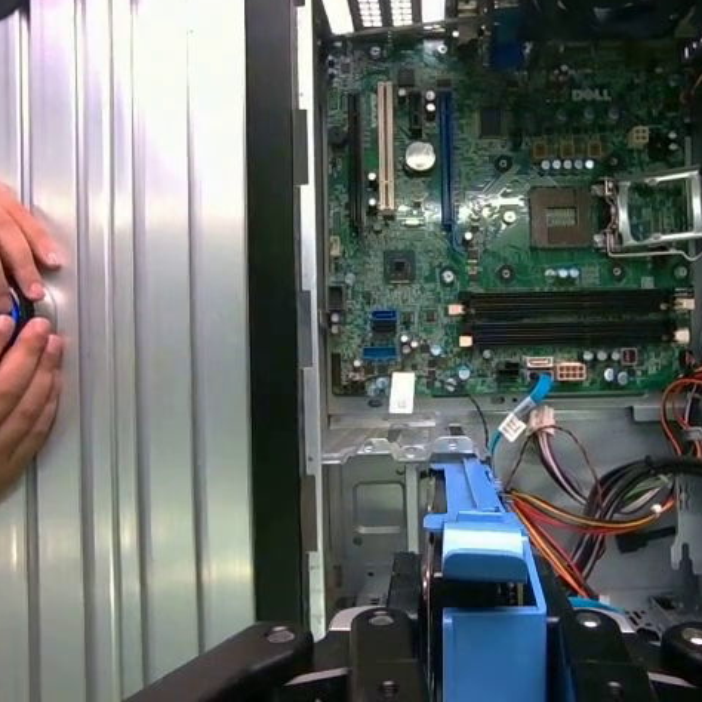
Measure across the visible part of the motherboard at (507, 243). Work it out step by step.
Actual size ≈ 23.0 cm
Opposite edges: (506, 44), (509, 391)
Size in pixels = √((509 - 506)² + (391 - 44)²) = 347 px
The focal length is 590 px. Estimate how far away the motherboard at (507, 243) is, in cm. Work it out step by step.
Depth = focal length × actual size / size in pixels = 590 × 23.0 / 347 = 39.1 cm
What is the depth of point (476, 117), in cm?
39.9
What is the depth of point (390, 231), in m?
0.397
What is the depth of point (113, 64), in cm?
41.6
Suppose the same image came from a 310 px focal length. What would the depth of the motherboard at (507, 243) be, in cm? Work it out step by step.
Depth = focal length × actual size / size in pixels = 310 × 23.0 / 347 = 20.5 cm
